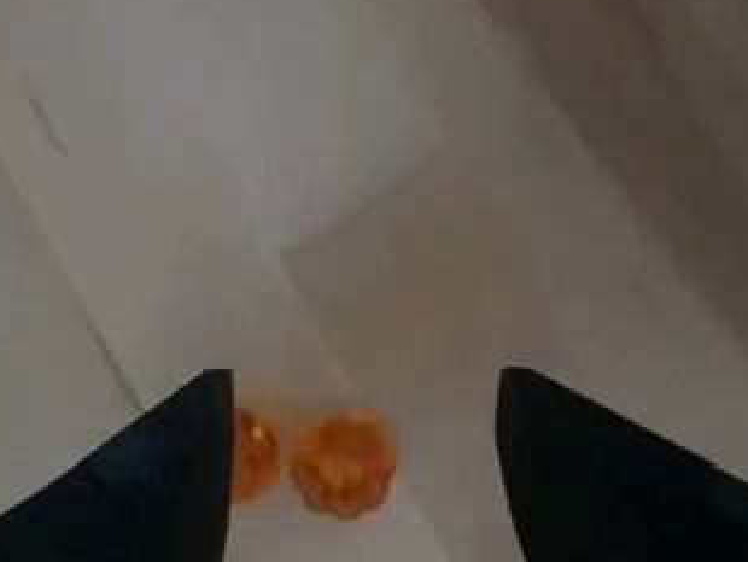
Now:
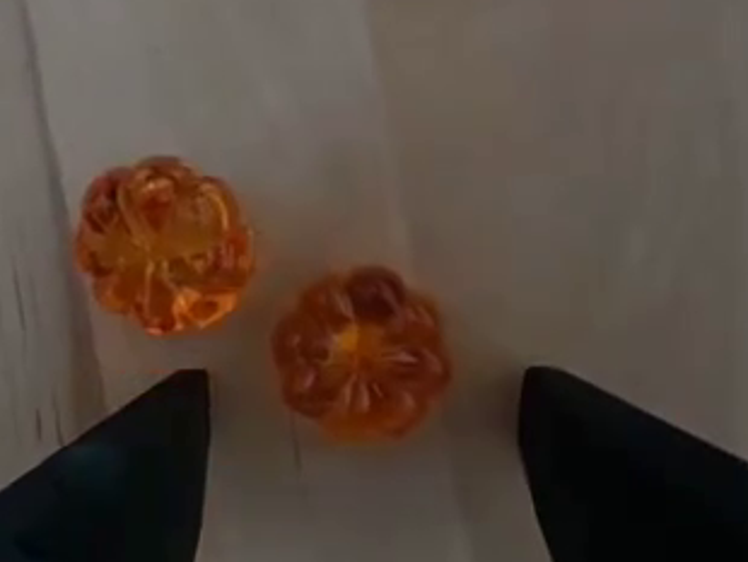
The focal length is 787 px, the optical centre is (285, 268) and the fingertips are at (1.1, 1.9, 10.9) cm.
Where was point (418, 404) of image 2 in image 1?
[384, 483]
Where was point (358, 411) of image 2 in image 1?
[351, 507]
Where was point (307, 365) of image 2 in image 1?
[313, 489]
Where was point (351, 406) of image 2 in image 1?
[346, 505]
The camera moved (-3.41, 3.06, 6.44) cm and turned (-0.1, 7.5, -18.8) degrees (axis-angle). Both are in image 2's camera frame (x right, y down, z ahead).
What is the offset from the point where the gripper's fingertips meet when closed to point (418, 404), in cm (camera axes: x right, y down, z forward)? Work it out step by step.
Match in image 1: (384, 483)
Lens distortion: small
Without the rotation = (384, 483) rotated by (0.1, -7.5, 18.8) degrees = (208, 485)
Parallax in x = 208 − 418 = -210 px
Pixels from centre = 208 − 285 = -77 px
Depth = (focal length × move right − pixels from centre × move ahead) ÷ parallax = (787 × (-3.41) − (-77) × 6.44) ÷ (-210) = (-2683.67 − (-495.88)) ÷ (-210) = -2187.79 ÷ (-210) = 10.4 cm
Right of the camera = (x − centre x) × depth ÷ focal length = (418 − 285) × 10.4 ÷ 787 = 1.8 cm
Down from the camera = (y − centre y) × depth ÷ focal length = (404 − 268) × 10.4 ÷ 787 = 1.8 cm
Offset = (right, down, depth) − fingertips = (1.8, 1.8, 10.4) − (1.1, 1.9, 10.9) = (0.7, -0.1, -0.5) cm
Between the fingers? yes
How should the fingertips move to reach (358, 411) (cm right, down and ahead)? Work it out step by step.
Match in image 1: (351, 507)
Lens distortion: small
Without the rotation = (351, 507) rotated by (0.1, -7.5, 18.8) degrees = (169, 498)
Parallax in x = 169 − 358 = -189 px
Pixels from centre = 169 − 285 = -116 px
Depth = (focal length × move right − pixels from centre × move ahead) ÷ parallax = (787 × (-3.41) − (-116) × 6.44) ÷ (-189) = (-2683.67 − (-747.04)) ÷ (-189) = -1936.63 ÷ (-189) = 10.2 cm
Right of the camera = (x − centre x) × depth ÷ focal length = (358 − 285) × 10.2 ÷ 787 = 0.9 cm
Down from the camera = (y − centre y) × depth ÷ focal length = (411 − 268) × 10.2 ÷ 787 = 1.9 cm
Offset = (right, down, depth) − fingertips = (0.9, 1.9, 10.2) − (1.1, 1.9, 10.9) = (-0.2, 0.0, -0.7) cm
Between the fingers? yes
